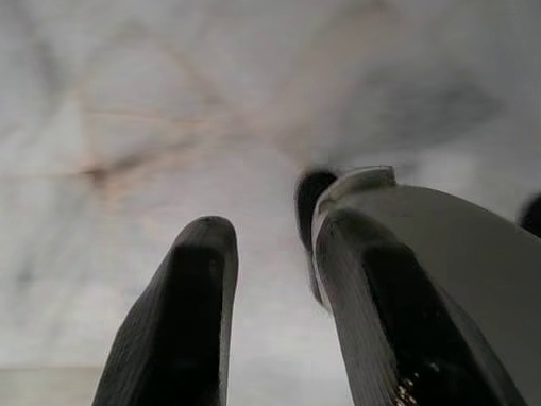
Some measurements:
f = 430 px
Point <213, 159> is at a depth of 637 mm.
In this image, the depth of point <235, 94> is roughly 631 mm.
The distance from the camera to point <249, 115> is 630 mm.
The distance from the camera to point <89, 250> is 673 mm.
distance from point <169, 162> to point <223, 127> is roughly 97 mm
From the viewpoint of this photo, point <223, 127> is 634 mm away.
